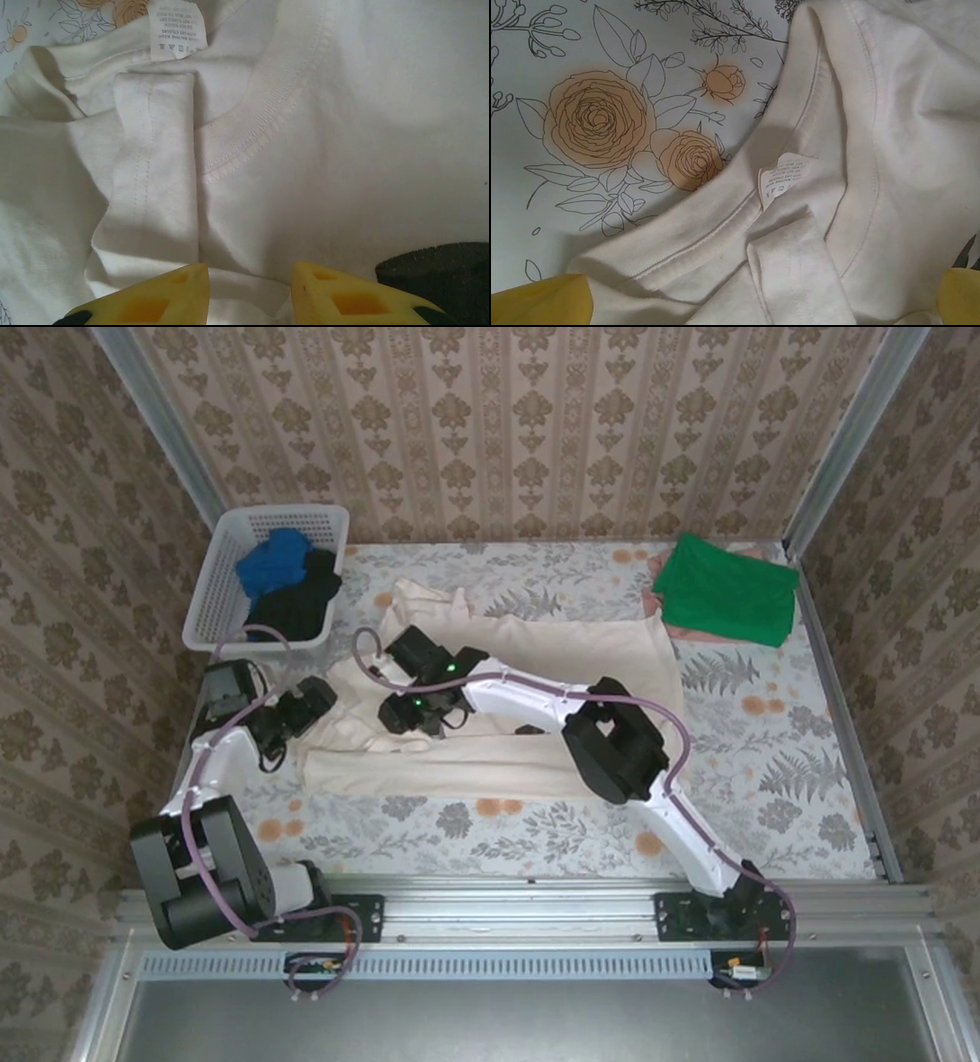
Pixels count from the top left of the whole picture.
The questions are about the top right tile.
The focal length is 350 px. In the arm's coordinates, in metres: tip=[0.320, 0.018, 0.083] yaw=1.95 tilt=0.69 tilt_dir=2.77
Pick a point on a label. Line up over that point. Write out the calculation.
Label: pixel (781, 178)
Where the gripper would land: (686, 242)
Error right in the picture ≈ 0.048 m
Error up in the picture ≈ 0.026 m
Picture right, in the arm's axes = (cos(yaw), sin(yaw)) = (cos(1.95), sin(1.95)) = (-0.370, 0.929)
Picture up, in the arm's axes = (-sin(yaw), cos(yaw)) = (-0.929, -0.370)
Move = error right × picture right + error up × picture up = 0.048 × (-0.370, 0.929) + 0.026 × (-0.929, -0.370) = (-0.042, 0.035) m
Target = tip + move = (0.320, 0.018) + (-0.042, 0.035) = (0.278, 0.053) m
Length of the move = √((-0.042)² + 0.035²) = 0.055 m
Lined up already (within 0.02 m)? 0.055 ≥ 0.02, so no
